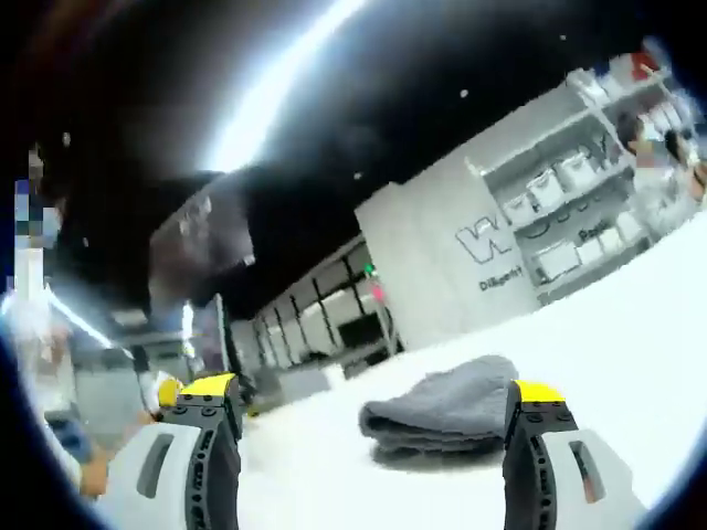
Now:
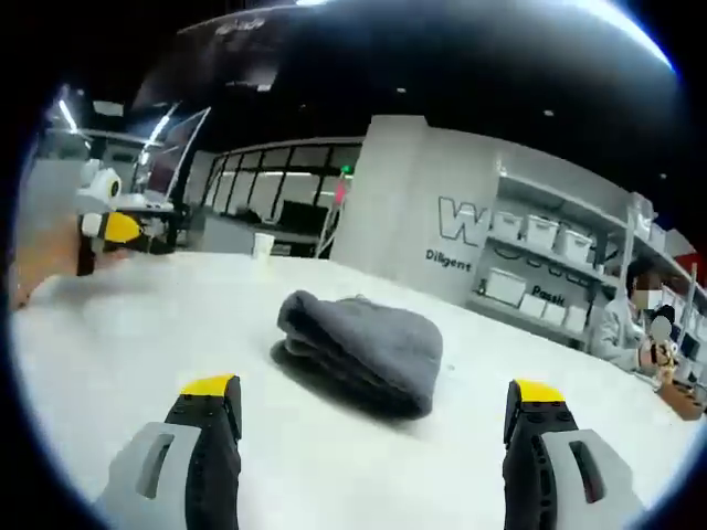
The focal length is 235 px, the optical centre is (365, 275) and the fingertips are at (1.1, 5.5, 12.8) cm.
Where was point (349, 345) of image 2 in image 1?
[422, 421]
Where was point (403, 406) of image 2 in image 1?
[491, 443]
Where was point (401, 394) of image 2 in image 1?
[483, 435]
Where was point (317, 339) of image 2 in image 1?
[396, 430]
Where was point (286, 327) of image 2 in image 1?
[371, 433]
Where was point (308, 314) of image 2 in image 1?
[379, 416]
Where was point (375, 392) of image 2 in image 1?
[464, 444]
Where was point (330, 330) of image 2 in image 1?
[401, 419]
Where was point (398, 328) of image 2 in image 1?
[464, 381]
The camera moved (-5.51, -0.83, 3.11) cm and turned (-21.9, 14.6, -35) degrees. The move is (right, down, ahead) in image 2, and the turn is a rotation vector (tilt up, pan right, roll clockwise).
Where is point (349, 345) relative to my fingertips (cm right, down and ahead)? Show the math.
Same point in image 1: (422, 421)
Lens distortion: too large to triangulate
Depth ~ 20.7 cm
Right of the camera ~ -1.5 cm
Down from the camera ~ 6.3 cm
Offset = (right, down, depth) - fingertips = (-1.5, 6.3, 20.7) - (1.1, 5.5, 12.8) = (-2.6, 0.8, 7.9) cm
Is that point where the fingertips would close? no
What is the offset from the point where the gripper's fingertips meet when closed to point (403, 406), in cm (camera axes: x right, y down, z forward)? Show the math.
Same point in image 1: (491, 443)
Lens distortion: large, but it mostly cancels out here
With the camera's turn undone = (491, 443) rotated by (21.9, -14.6, 35) degrees = (342, 347)
Disparity in x = 342 - 403 = -61 px
Pixels from centre = 342 - 365 = -23 px
Depth = (focal length * move right - pixels from centre * move ahead) / disparity = (235 * (-5.51) - (-23) * 3.11) / (-61) = (-1294.85 - (-71.53)) / (-61) = -1223.32 / (-61) = 20.1 cm
Right of the camera ~ 3.7 cm
Down from the camera ~ 12.8 cm
Offset = (right, down, depth) - fingertips = (3.7, 12.8, 20.1) - (1.1, 5.5, 12.8) = (2.6, 7.3, 7.3) cm
Is that point where the fingertips would close? no
